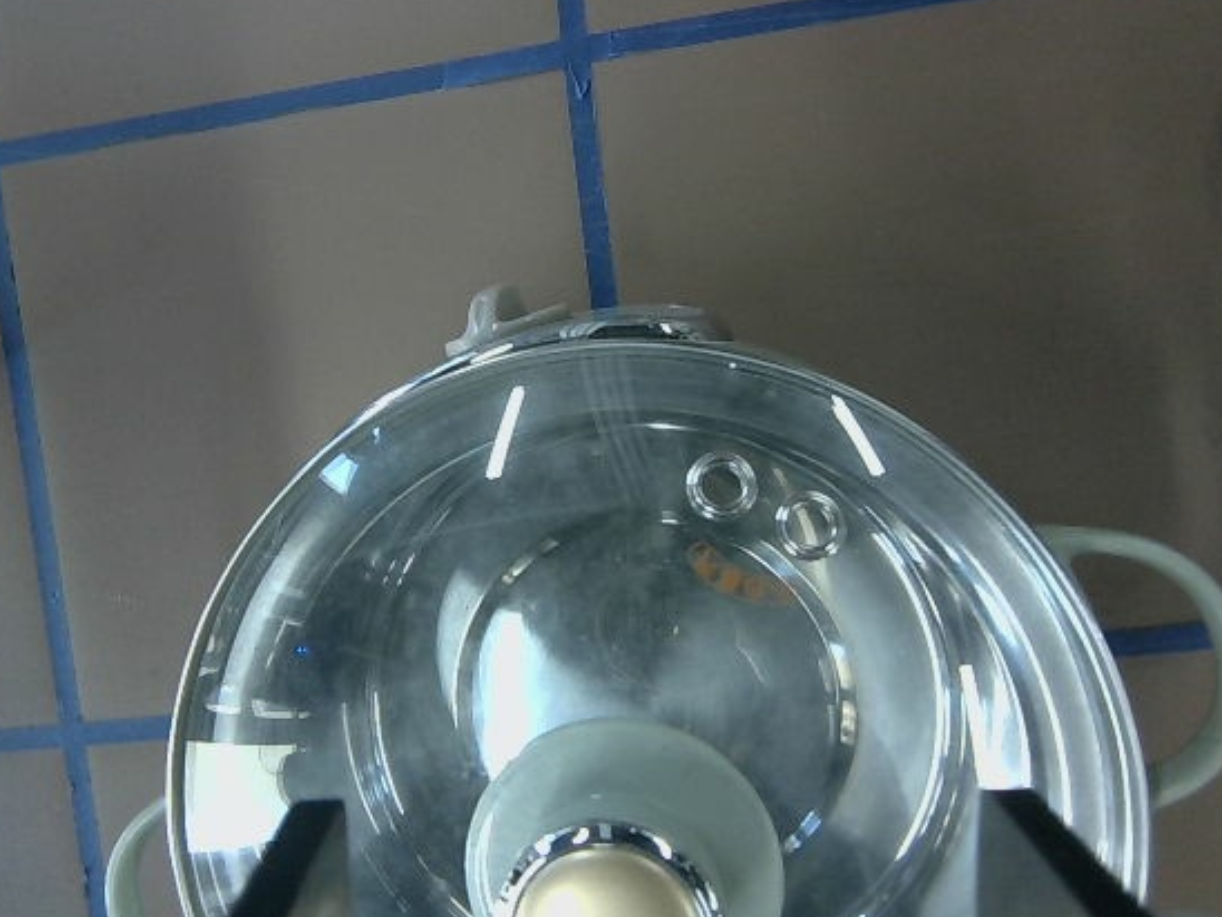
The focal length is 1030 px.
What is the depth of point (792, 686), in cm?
29.5
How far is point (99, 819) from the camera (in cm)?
42.8
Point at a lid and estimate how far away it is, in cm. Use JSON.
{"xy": [685, 534], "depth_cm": 29.0}
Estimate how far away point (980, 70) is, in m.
0.367
